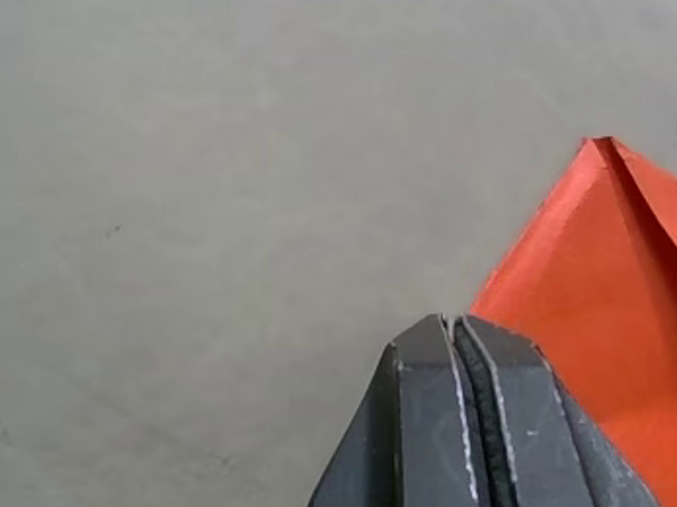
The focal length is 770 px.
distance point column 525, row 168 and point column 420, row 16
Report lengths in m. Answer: It's about 0.034 metres.
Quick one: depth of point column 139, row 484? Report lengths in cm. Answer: Roughly 8.4 centimetres from the viewpoint.
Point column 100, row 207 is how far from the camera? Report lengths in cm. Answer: Roughly 9.8 centimetres from the viewpoint.
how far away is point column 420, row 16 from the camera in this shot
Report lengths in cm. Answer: That's 13.8 centimetres.
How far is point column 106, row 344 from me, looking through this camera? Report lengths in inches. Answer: Around 3.5 inches.
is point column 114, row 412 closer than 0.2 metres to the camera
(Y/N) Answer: Y
